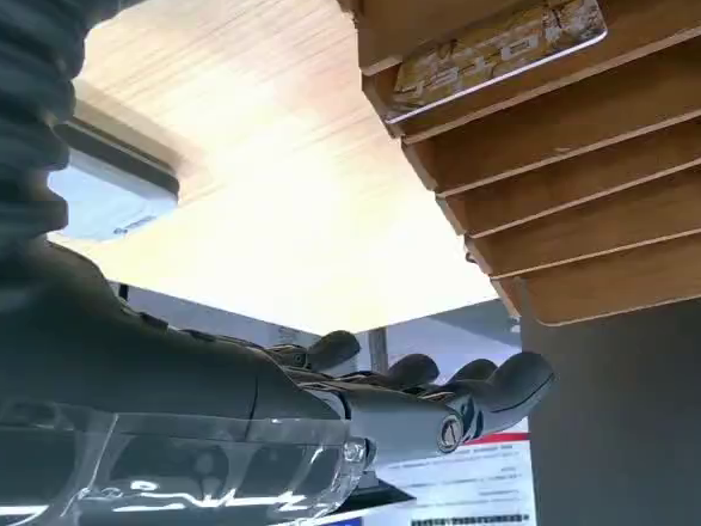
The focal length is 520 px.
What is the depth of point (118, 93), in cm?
25.7
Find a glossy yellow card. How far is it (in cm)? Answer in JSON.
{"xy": [496, 47], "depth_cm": 12.1}
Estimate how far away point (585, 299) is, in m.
0.214
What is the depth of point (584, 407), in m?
0.274
